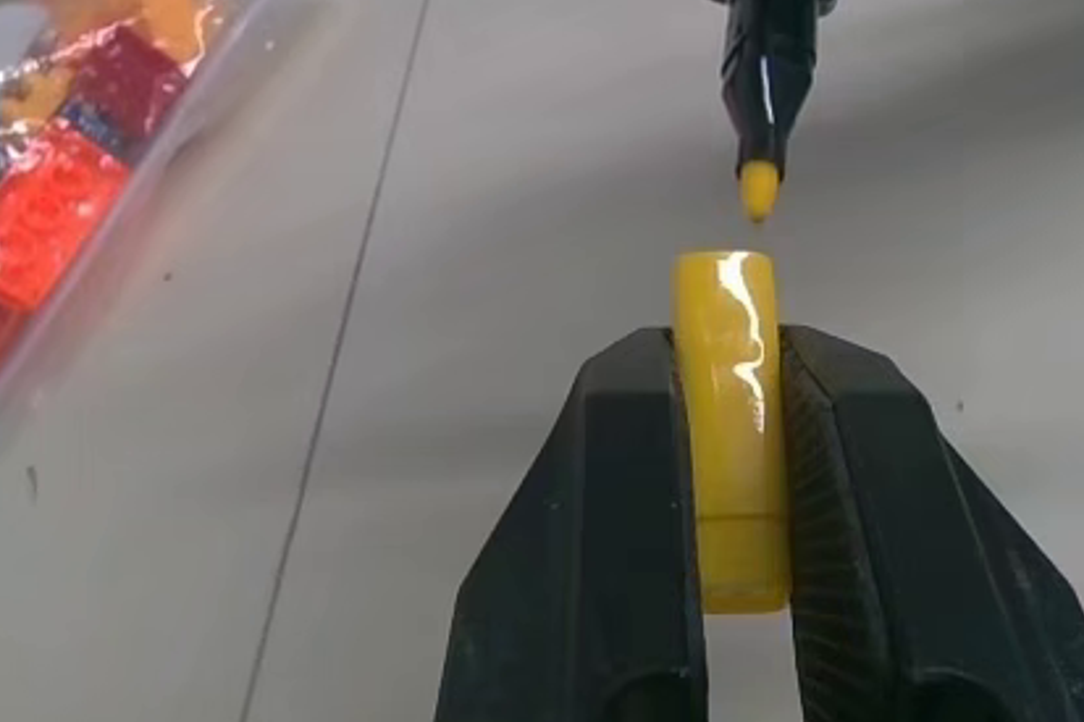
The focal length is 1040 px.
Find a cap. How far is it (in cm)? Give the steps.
Location: (730, 413)
Opposite edges: (722, 250), (737, 612)
Apparent span = √((737 − 722)² + (612 − 250)²) = 362 px
Actual span ≈ 3.3 cm
Distance from the camera = focal length × actual span / apparent span = 1040 × 3.3 / 362 = 9.5 cm
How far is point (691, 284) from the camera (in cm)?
9.7
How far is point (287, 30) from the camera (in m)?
0.410
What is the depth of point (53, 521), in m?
0.280
